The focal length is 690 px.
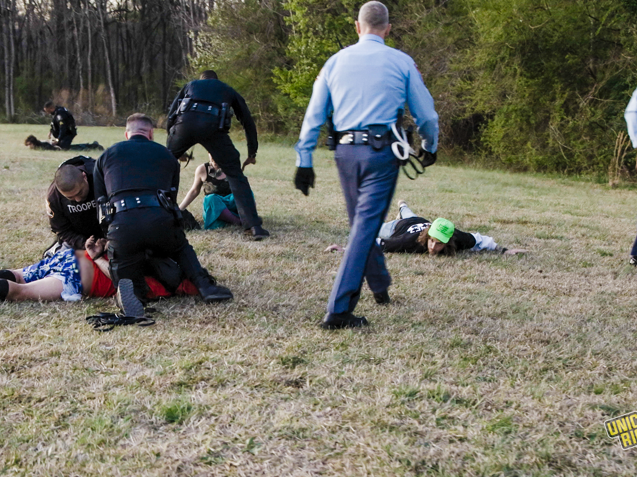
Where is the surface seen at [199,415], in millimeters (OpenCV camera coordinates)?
(-514, 763, 2965)

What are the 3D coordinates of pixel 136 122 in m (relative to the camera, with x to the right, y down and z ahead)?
(-1.27, -0.81, 4.78)

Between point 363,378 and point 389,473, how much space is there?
0.88 meters

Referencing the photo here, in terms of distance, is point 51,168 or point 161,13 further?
point 161,13

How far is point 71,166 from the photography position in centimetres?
463

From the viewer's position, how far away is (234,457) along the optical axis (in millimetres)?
2629

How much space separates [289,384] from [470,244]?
3741mm

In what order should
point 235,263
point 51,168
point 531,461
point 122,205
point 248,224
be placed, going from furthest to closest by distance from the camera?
point 51,168, point 248,224, point 235,263, point 122,205, point 531,461

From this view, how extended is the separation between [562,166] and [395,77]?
13.9 m

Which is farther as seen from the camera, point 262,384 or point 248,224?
point 248,224

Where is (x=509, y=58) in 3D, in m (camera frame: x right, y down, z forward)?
(4.39, -4.15, 16.17)

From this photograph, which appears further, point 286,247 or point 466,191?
point 466,191

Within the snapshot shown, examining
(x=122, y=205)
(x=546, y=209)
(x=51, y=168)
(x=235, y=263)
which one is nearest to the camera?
(x=122, y=205)

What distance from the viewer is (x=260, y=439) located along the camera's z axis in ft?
9.07

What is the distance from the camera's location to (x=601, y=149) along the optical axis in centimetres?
1539

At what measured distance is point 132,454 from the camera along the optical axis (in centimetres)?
262

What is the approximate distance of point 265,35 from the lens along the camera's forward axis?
2686 centimetres

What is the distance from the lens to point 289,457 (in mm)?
2636

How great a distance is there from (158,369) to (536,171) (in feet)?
50.6

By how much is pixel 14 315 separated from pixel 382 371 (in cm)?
236

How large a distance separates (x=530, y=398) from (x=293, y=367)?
1.16m

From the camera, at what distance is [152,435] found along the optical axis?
9.14 ft

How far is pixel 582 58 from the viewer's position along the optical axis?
15.4 meters
